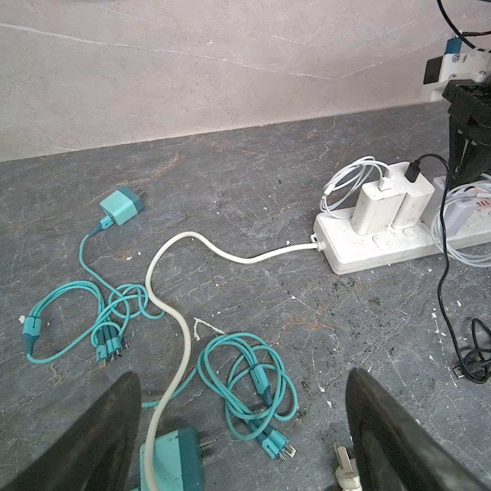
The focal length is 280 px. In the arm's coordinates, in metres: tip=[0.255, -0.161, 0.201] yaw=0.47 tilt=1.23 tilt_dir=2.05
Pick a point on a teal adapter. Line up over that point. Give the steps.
Teal adapter: at (174, 461)
Where the gripper would land: (247, 463)
Gap right in the image ≈ -0.056 m
Gap up in the image ≈ -0.002 m
Image right, in the arm's axes = (cos(yaw), sin(yaw)) = (cos(0.47), sin(0.47)) = (0.892, 0.453)
Image up, in the arm's axes = (-sin(yaw), cos(yaw)) = (-0.453, 0.892)
Move = gap right × image right + gap up × image up = -0.056 × (0.892, 0.453) + (-0.002) × (-0.453, 0.892) = (-0.049, -0.027) m
Goal = tip + move = (0.255, -0.161) + (-0.049, -0.027) = (0.206, -0.188) m
Length of the move = √((-0.049)² + (-0.027)²) = 0.056 m
Lined up already (within 0.02 m)? 0.056 ≥ 0.02, so no
